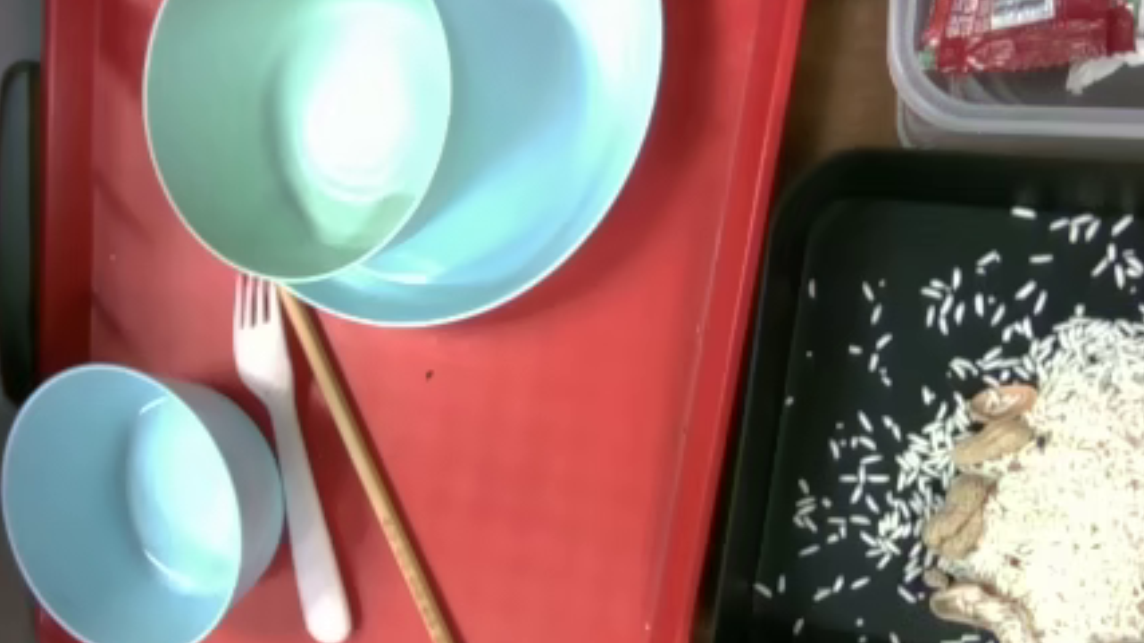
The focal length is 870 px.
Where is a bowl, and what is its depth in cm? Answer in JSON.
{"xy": [140, 478], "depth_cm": 38.8}
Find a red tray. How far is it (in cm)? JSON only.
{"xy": [545, 411], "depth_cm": 32.7}
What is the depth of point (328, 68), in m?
0.33
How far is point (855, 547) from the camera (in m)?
0.30
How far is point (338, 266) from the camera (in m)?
0.31
